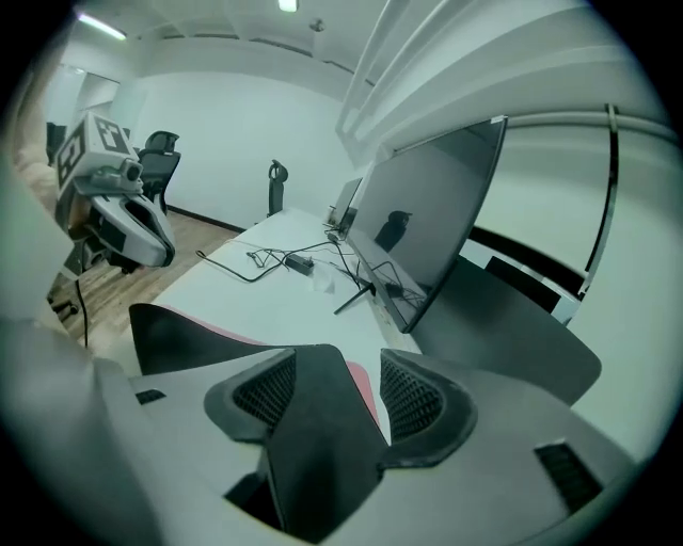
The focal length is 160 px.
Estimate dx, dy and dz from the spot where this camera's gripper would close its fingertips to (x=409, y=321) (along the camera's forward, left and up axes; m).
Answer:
(0.131, -0.115, -0.028)

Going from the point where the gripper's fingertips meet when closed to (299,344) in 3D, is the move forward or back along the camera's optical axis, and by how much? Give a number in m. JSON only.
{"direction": "forward", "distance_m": 0.166}

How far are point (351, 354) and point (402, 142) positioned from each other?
174.5cm

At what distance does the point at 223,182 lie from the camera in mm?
2000

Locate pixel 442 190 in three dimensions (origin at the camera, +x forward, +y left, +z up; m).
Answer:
(0.231, -0.172, 0.135)

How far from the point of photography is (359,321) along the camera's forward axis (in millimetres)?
402

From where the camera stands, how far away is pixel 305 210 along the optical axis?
2.351 metres

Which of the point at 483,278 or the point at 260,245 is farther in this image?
the point at 260,245

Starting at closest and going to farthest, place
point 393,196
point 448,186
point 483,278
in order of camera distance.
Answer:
1. point 448,186
2. point 483,278
3. point 393,196

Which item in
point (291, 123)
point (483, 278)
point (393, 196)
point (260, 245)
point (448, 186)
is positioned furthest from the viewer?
point (291, 123)

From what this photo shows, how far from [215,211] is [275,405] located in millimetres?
3059

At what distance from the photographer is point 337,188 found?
2263 millimetres

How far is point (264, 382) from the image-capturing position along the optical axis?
61mm

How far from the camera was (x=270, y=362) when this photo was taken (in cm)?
7.0

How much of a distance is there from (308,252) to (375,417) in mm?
623

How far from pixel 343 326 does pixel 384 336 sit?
11.3 cm

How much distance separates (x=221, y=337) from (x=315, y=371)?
15.9 cm

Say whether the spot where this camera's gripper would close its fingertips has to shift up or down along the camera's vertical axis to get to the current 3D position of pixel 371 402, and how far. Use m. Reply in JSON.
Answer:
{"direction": "down", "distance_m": 0.158}

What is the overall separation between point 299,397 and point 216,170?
120.61 inches

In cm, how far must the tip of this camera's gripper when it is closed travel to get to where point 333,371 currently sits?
18.0

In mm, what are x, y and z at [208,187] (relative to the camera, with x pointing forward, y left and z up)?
(1982, 2091, 1320)

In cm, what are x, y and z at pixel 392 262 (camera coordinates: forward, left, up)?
(33.3, -10.9, 1.5)

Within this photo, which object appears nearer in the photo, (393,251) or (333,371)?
(333,371)

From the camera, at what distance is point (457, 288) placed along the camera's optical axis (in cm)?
31.6

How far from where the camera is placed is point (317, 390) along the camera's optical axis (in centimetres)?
20.4

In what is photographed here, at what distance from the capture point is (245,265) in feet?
1.384

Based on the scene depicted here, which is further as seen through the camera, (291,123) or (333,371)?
(291,123)
